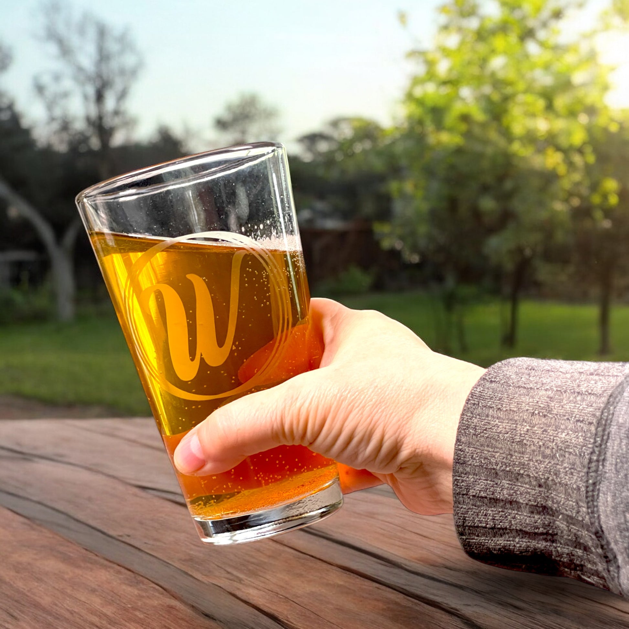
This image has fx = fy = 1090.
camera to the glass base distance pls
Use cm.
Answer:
43.5 cm
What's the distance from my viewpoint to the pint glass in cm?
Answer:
42.5 cm
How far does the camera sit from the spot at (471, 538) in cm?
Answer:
41.6 cm
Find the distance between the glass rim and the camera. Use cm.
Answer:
41.5 cm
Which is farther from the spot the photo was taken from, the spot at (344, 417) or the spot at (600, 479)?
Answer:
the spot at (344, 417)
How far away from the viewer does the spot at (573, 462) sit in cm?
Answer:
37.9 cm
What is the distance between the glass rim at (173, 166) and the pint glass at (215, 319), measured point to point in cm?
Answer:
6.1 cm
